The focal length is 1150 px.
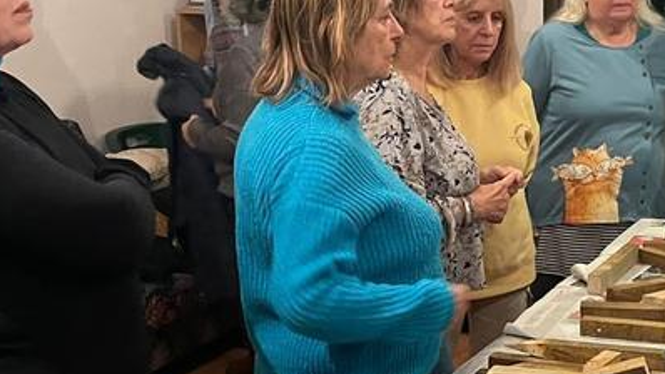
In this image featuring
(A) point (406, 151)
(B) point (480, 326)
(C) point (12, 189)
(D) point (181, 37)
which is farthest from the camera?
(D) point (181, 37)

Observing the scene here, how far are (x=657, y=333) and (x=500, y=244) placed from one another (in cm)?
77

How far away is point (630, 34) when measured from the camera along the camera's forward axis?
3.19 m

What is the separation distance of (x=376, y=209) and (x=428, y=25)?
676mm

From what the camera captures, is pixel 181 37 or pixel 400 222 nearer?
pixel 400 222

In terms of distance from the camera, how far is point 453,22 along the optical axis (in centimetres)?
245

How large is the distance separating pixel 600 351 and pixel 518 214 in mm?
867

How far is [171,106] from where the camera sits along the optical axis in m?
4.20

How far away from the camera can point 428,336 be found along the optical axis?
76.0 inches

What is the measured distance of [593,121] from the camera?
3.10 meters

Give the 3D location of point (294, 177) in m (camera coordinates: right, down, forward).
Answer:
(-0.06, -0.01, 1.81)

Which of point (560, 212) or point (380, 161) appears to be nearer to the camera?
point (380, 161)

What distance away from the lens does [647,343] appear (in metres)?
1.94

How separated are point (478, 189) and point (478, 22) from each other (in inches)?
20.0

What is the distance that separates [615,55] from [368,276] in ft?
5.01

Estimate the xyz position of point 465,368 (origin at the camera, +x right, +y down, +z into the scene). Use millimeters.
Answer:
(227, 308, 1959)

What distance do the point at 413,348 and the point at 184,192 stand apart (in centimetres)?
222

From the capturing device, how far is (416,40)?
2.43 m

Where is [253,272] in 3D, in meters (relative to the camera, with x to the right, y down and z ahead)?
(-0.13, 0.14, 1.99)

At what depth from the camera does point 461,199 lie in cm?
236

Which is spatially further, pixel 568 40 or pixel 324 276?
pixel 568 40

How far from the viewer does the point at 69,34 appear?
4.71m

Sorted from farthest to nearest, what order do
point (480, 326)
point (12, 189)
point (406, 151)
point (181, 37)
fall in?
point (181, 37)
point (480, 326)
point (406, 151)
point (12, 189)
